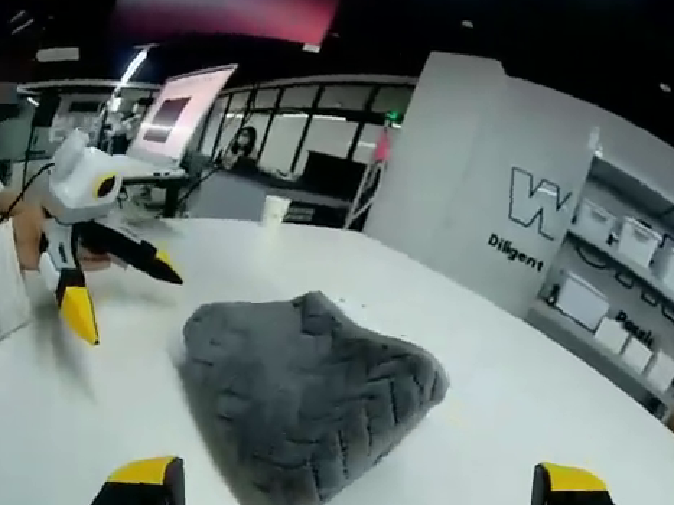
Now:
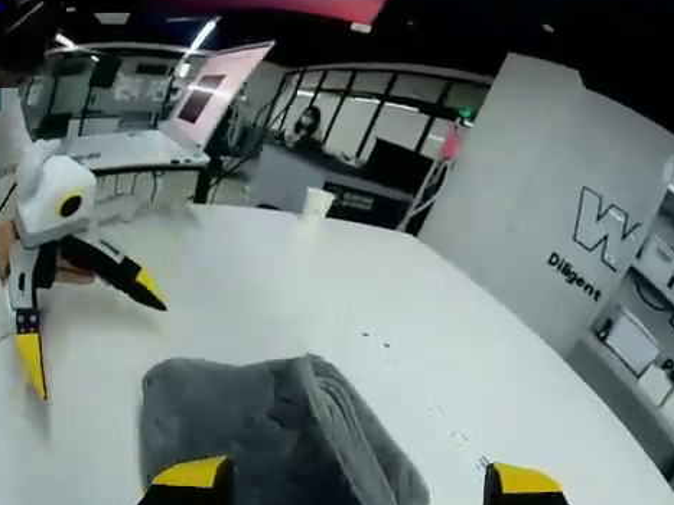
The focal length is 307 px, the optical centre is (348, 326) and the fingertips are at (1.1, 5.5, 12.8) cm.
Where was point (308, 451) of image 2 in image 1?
[339, 343]
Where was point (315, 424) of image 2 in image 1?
[340, 326]
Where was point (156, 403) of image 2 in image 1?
[207, 331]
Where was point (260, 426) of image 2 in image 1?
[297, 338]
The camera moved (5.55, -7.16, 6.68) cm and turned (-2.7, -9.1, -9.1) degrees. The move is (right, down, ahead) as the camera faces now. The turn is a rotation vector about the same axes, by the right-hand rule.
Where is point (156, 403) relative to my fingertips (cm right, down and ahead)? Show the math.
In image 1: (207, 331)
Lens distortion: too large to triangulate
Depth by eye ≈ 17.5 cm
Right of the camera ≈ -13.1 cm
Down from the camera ≈ 5.3 cm
Offset = (right, down, depth) - fingertips = (-13.1, 5.3, 17.5) - (1.1, 5.5, 12.8) = (-14.2, -0.2, 4.7) cm
Would the fingertips close on that exact spot? no
